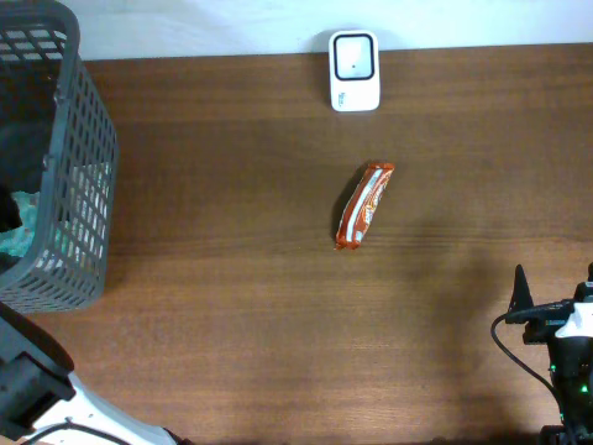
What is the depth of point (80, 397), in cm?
54.7
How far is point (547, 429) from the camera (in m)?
0.714
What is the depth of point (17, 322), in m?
0.507
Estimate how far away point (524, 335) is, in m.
0.746
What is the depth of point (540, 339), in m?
0.737
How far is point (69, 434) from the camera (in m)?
0.552
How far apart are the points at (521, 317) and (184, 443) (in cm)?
45.4
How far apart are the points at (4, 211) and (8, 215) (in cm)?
0.7
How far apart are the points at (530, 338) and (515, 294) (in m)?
0.063
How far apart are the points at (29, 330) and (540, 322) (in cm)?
56.1
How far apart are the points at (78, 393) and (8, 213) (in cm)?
38.3
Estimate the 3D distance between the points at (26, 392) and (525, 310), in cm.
54.9
